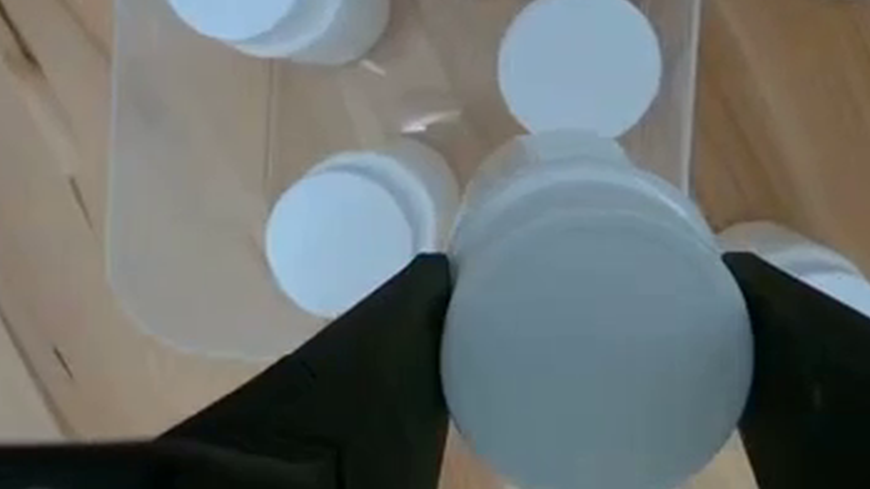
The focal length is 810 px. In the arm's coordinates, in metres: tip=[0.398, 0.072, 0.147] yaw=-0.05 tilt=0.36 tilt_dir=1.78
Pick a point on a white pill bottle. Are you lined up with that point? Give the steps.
White pill bottle: pixel (592, 350)
Going straight down, the gripper lands at: (596, 294)
Error right in the picture ~ -0.001 m
Error up in the picture ~ -0.002 m
Picture right, in the arm's axes = (cos(yaw), sin(yaw)) = (cos(-0.05), sin(-0.05)) = (0.999, -0.050)
Picture up, in the arm's axes = (-sin(yaw), cos(yaw)) = (0.050, 0.999)
Move = error right * picture right + error up * picture up = -0.001 * (0.999, -0.050) + (-0.002) * (0.050, 0.999) = (-0.001, -0.002) m
New position = tip + move = (0.398, 0.072) + (-0.001, -0.002) = (0.397, 0.070) m
Length of the move = sqrt((-0.001)**2 + (-0.002)**2) = 0.002 m
Lined up (within 0.02 m)? 0.002 < 0.02, so yes
